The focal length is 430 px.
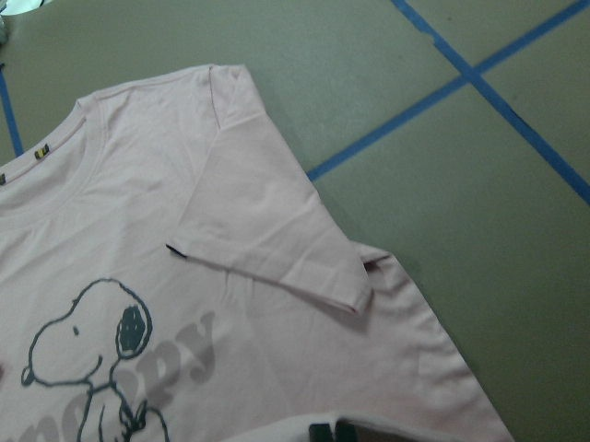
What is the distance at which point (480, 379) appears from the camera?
0.896ft

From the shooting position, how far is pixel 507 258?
0.29 m

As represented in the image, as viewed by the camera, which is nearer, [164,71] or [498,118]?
[498,118]

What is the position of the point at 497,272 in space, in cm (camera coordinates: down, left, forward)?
(3.6, -13.8, 29.2)

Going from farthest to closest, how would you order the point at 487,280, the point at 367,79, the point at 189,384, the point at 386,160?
the point at 367,79, the point at 386,160, the point at 189,384, the point at 487,280

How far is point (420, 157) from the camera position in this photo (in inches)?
13.18

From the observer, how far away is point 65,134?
44.0cm

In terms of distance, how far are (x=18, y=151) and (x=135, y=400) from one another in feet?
0.98

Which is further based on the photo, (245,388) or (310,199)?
(310,199)

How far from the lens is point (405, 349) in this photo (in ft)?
0.95

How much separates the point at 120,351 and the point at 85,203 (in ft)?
0.48

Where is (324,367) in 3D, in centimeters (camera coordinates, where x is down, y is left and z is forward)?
(10.4, -2.0, 29.8)

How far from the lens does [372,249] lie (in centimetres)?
31.7

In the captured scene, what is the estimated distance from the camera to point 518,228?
0.979 ft

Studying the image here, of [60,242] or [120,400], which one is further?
[60,242]

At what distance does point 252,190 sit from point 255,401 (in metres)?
0.16

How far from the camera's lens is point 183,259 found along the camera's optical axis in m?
0.35

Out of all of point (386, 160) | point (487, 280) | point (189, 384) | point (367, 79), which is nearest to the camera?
point (487, 280)

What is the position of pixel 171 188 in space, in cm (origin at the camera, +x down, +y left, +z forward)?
(-2.8, 11.1, 38.2)

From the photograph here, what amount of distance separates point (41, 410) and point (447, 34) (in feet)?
1.50

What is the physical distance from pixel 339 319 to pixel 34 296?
0.28m

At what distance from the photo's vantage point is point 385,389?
0.28 meters

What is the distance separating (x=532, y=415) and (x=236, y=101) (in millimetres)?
331
